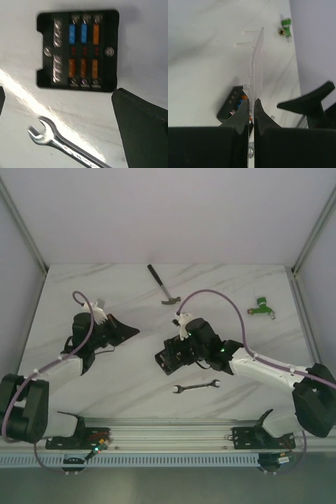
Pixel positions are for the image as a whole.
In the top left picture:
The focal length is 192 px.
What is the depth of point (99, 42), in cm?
20.0
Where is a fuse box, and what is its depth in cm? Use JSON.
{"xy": [77, 50], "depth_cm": 20.5}
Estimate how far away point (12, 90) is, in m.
0.261
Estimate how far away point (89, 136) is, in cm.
23.7
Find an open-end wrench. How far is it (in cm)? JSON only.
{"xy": [72, 147], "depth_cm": 24.1}
